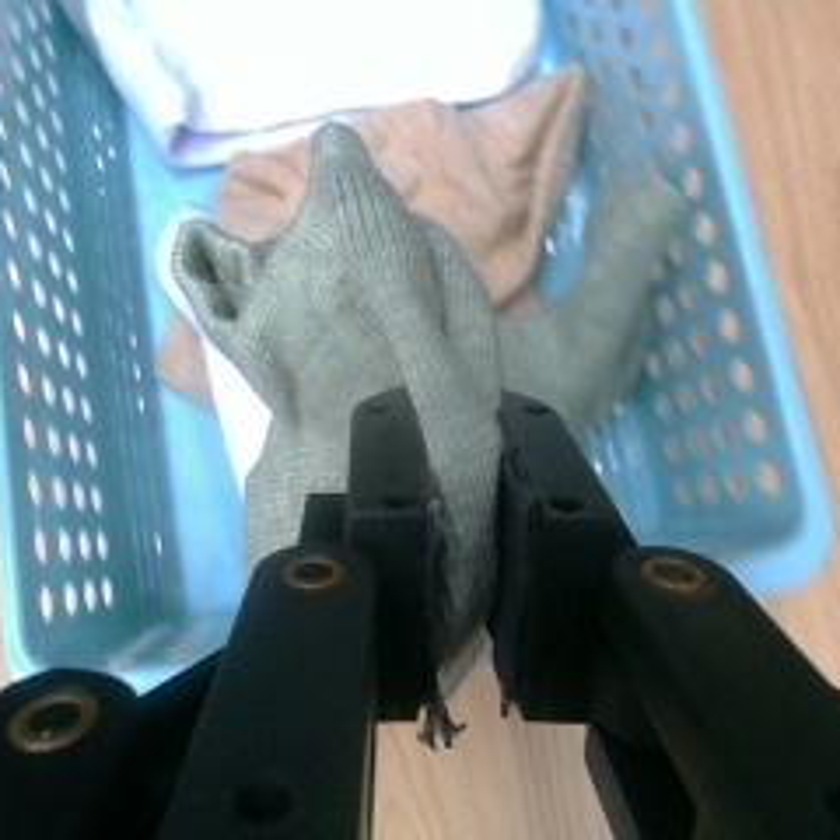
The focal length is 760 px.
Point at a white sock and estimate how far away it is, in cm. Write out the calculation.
Location: (299, 54)
Edge pixels: (117, 84), (512, 84)
Apparent span = 512 - 117 = 395 px
Actual span ≈ 14.8 cm
Distance from the camera = focal length * actual span / apparent span = 760 * 14.8 / 395 = 28.5 cm
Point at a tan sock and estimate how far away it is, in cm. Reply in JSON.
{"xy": [491, 141], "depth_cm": 28.6}
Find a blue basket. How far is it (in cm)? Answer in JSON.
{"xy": [36, 435], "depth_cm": 20.7}
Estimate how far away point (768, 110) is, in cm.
31.0
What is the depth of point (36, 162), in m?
0.241
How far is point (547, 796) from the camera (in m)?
0.260
